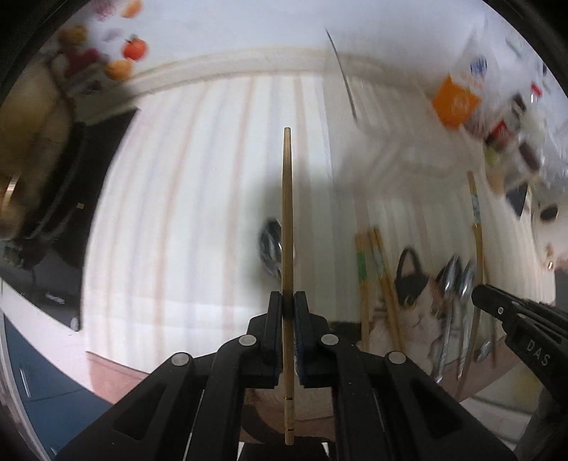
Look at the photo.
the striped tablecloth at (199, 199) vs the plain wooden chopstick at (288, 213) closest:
the plain wooden chopstick
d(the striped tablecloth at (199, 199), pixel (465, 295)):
14.5 in
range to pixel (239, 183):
9.9 in
